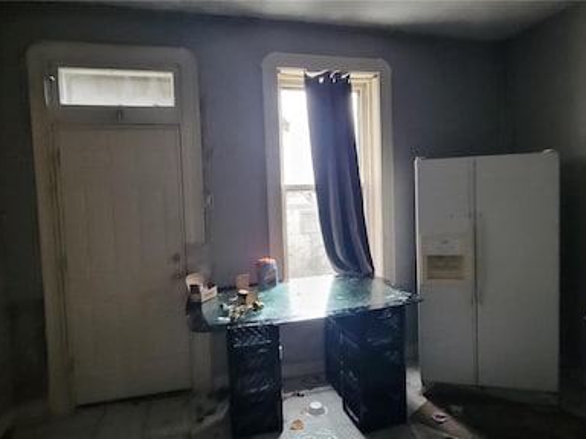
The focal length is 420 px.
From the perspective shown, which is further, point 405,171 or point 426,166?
point 405,171

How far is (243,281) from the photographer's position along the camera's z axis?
2.69 metres

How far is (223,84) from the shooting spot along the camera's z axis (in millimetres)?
2882

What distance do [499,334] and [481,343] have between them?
13 cm

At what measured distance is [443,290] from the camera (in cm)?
269

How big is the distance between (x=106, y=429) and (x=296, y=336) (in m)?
1.33

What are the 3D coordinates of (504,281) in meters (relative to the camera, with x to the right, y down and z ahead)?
(1.33, 0.39, 2.57)

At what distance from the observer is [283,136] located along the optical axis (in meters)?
3.12

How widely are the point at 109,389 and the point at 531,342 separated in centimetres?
274

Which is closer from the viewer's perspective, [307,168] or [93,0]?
[93,0]

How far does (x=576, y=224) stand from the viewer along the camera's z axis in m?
2.82

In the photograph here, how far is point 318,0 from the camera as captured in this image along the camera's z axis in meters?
2.62

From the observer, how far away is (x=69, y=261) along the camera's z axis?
108 inches

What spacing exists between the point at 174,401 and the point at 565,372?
270cm

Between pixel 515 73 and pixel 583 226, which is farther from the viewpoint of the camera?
pixel 515 73

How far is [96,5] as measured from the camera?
8.77 ft

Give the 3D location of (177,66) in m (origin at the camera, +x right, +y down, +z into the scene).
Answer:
(-0.75, -1.00, 2.79)

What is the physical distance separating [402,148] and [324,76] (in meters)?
0.81

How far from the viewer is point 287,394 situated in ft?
9.36

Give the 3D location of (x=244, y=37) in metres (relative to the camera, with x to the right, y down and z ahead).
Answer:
(-0.32, -1.25, 2.89)

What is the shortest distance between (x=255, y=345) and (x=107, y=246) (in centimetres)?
122
